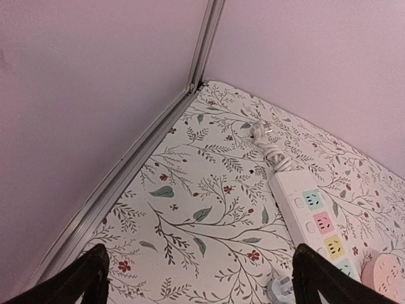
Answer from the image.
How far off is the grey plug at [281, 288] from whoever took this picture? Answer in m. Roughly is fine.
0.21 metres from the camera.
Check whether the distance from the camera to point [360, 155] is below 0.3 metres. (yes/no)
No
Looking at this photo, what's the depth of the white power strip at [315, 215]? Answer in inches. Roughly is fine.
I'd say 11 inches.
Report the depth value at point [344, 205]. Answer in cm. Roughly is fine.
35 centimetres from the camera.
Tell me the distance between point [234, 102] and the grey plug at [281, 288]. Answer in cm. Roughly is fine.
approx 39 centimetres
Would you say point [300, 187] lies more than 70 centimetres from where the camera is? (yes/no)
No
